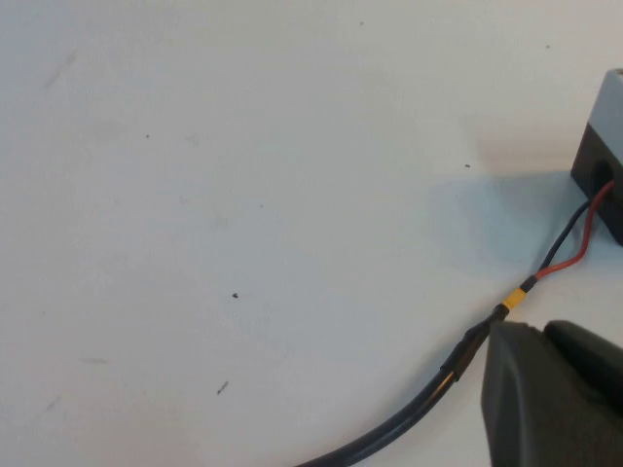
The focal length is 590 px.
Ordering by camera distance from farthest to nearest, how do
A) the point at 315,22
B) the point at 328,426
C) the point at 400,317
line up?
the point at 315,22 → the point at 400,317 → the point at 328,426

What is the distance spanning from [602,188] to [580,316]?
0.271 ft

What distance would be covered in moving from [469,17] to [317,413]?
1.310ft

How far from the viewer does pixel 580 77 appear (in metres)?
0.428

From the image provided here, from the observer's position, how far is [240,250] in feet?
1.101

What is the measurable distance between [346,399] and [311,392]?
1.6 cm

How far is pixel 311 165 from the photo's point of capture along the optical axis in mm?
385

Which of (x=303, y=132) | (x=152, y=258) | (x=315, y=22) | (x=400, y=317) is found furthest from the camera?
(x=315, y=22)

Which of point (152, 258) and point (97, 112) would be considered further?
point (97, 112)

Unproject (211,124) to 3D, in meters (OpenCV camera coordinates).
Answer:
(-0.075, -0.085, 0.435)

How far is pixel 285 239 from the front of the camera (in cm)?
33.8

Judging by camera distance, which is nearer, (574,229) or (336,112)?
(574,229)

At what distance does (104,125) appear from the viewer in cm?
45.1

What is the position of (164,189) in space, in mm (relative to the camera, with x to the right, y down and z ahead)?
(-97, -33, 386)

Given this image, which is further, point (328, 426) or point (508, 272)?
point (508, 272)

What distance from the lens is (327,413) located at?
10.11 inches

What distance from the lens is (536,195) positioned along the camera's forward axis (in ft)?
1.117

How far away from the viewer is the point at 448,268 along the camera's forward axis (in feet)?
1.012

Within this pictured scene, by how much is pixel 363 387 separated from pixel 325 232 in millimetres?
104

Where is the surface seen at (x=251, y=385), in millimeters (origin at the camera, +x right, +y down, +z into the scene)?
(-28, 67, 271)

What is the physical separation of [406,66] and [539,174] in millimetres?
161

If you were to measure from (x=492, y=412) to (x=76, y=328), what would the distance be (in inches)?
9.88

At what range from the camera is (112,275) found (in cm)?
33.3
